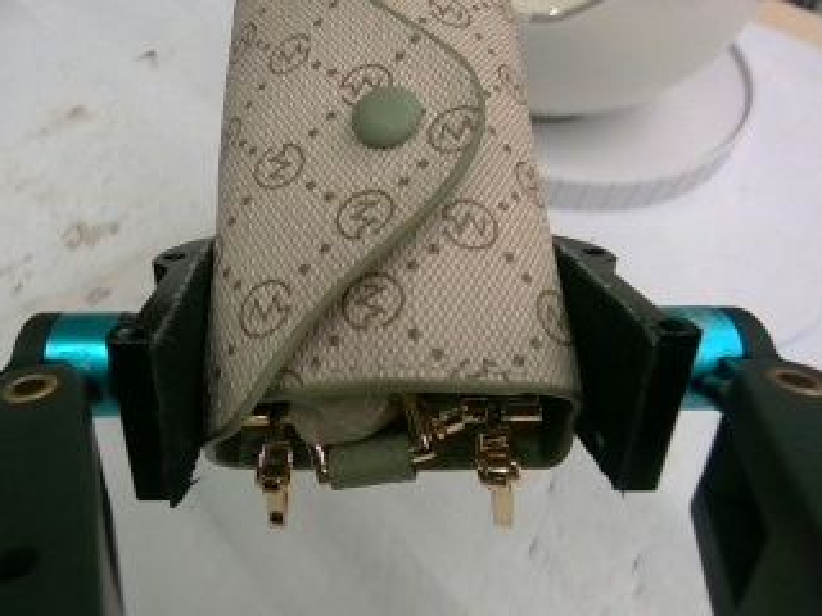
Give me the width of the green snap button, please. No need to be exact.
I'd say 11 mm.

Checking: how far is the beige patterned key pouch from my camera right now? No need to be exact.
85 mm, roughly.

